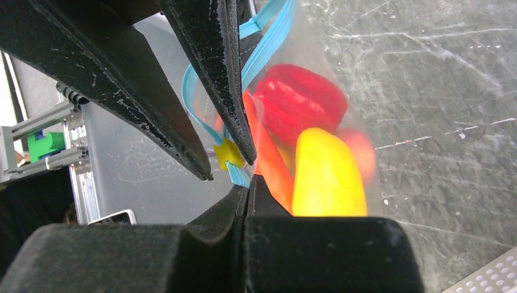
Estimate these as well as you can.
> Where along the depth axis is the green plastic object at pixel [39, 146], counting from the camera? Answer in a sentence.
The green plastic object at pixel [39, 146] is at a depth of 72.9 cm.
